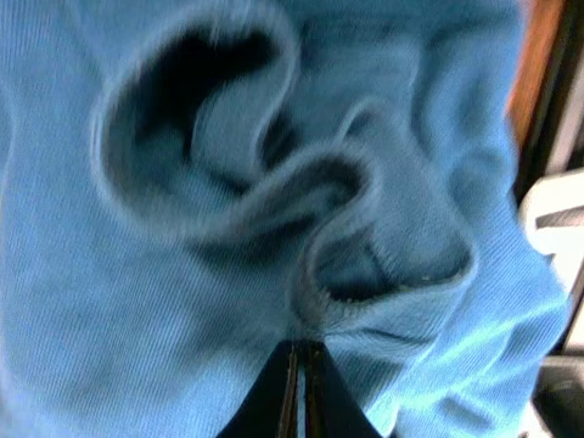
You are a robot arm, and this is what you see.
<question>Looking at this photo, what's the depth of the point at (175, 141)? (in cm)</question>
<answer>11.6</answer>
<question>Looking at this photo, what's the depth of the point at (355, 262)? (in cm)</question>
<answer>11.9</answer>
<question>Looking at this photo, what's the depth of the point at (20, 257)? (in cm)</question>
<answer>11.6</answer>
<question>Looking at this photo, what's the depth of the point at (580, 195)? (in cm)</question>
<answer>13.6</answer>
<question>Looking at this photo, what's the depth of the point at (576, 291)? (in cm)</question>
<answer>16.2</answer>
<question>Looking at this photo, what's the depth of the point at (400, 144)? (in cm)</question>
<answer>12.2</answer>
